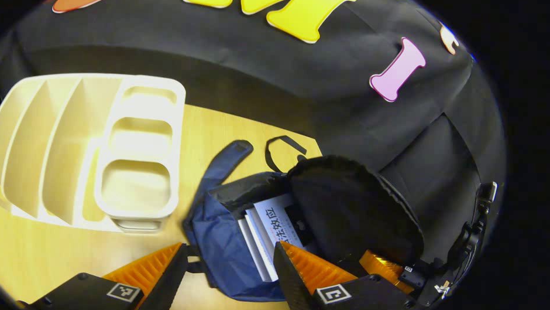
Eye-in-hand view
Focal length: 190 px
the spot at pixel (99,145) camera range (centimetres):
26
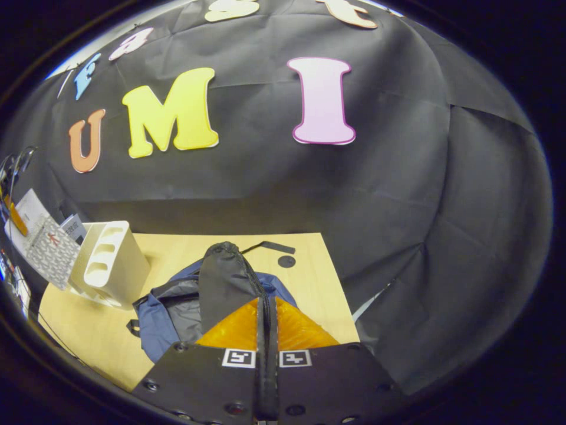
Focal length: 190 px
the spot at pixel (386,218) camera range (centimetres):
60
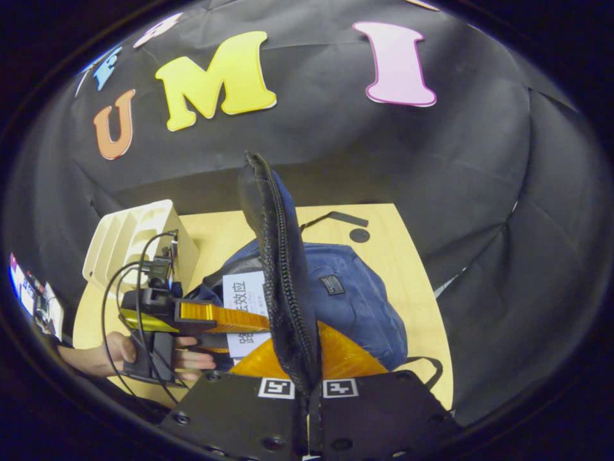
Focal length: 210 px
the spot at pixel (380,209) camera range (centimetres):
67
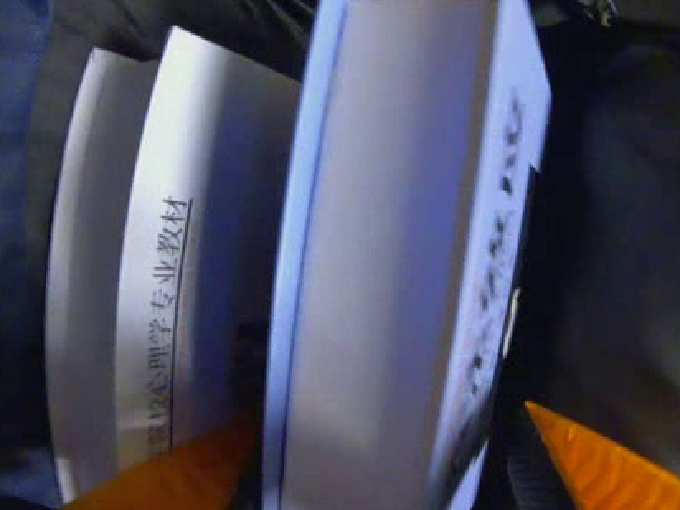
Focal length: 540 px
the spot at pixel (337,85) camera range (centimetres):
8
